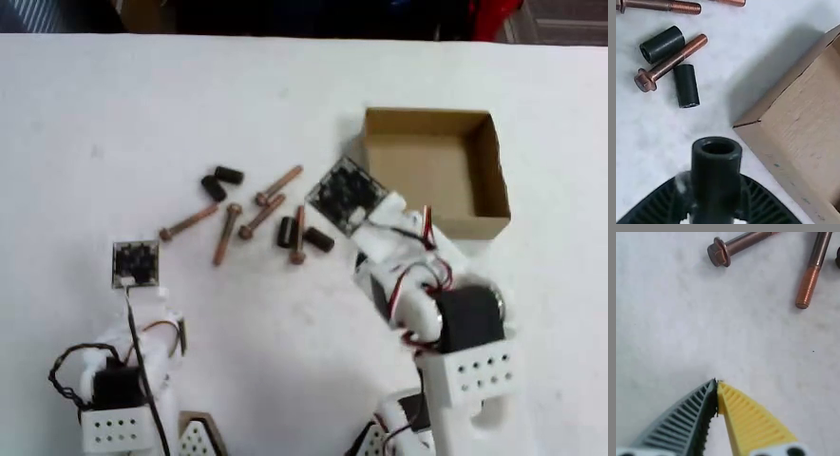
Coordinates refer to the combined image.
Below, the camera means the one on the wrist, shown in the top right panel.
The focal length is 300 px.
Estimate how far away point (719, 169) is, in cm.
11.3
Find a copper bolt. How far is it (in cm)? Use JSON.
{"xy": [671, 60], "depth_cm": 24.3}
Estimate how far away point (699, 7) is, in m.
0.258
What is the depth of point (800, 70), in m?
0.249
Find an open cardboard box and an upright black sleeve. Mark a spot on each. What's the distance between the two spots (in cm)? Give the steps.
Open cardboard box: at (793, 166), depth ≈ 23.1 cm
Upright black sleeve: at (716, 168), depth ≈ 11.2 cm
Difference across the image ≈ 5.7 cm
Depth difference = 23.1 - 11.2 = 11.9 cm
Total distance = √(difference across the image² + depth difference²) = √(5.7² + 11.9²) = 13.2 cm
